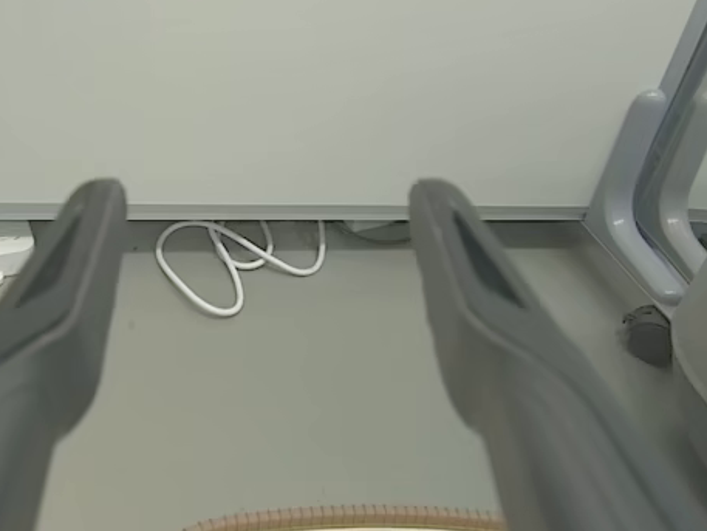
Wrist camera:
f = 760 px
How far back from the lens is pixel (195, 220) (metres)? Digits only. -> 0.822
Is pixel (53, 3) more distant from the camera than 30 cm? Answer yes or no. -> yes
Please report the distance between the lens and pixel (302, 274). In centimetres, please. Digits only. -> 87.9
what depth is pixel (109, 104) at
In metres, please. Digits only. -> 0.706
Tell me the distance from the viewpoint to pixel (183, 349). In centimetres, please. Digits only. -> 76.1
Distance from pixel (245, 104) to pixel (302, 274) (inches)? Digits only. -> 8.8
